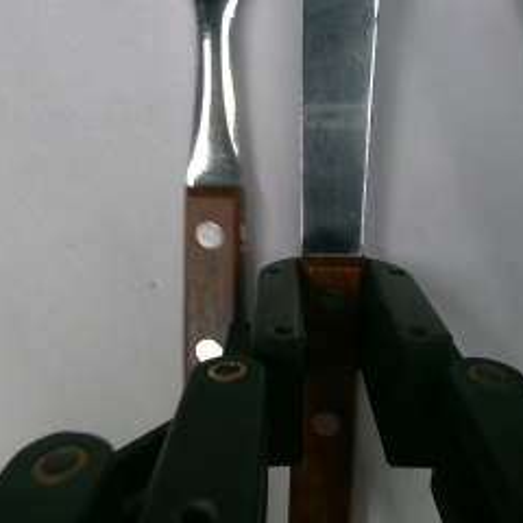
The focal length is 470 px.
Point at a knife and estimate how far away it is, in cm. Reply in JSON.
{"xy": [338, 140], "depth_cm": 8.7}
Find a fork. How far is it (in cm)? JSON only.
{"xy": [214, 164], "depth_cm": 10.9}
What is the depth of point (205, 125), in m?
0.108
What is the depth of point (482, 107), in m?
0.104
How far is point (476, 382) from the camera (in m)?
0.066
